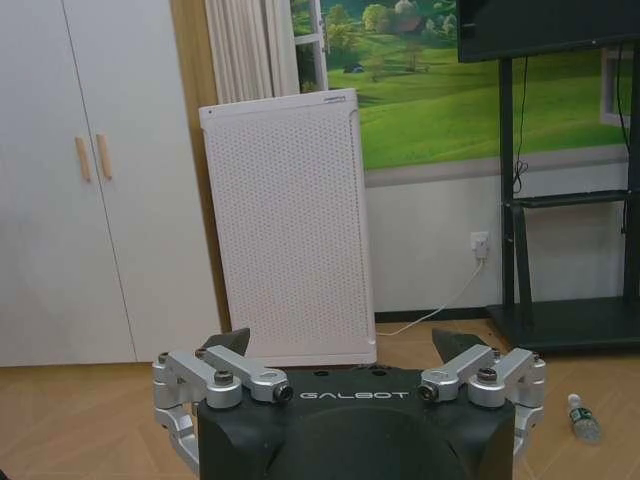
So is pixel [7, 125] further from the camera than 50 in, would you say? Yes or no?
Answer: Yes.
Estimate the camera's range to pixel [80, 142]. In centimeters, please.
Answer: 149 cm.
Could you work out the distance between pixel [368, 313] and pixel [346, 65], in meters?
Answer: 1.12 m.
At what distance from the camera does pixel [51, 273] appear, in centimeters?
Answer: 163 cm.
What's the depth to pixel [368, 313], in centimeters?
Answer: 145 cm.
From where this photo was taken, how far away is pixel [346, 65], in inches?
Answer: 70 in.
